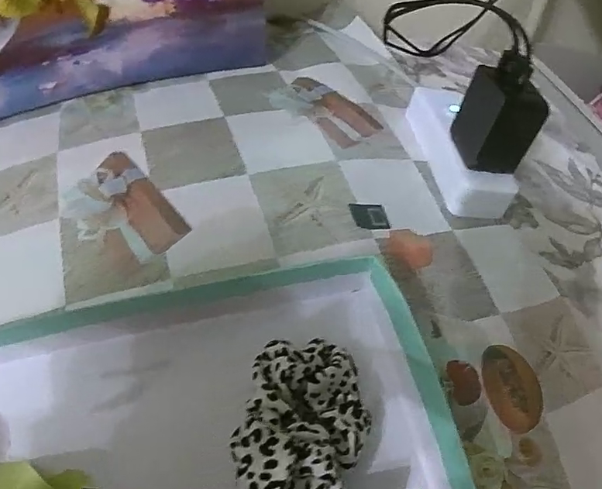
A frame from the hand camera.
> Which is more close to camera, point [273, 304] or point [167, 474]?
Point [167, 474]
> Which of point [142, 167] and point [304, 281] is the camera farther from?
Point [142, 167]
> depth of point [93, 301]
24.7 centimetres
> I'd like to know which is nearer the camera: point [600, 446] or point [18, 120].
Point [600, 446]
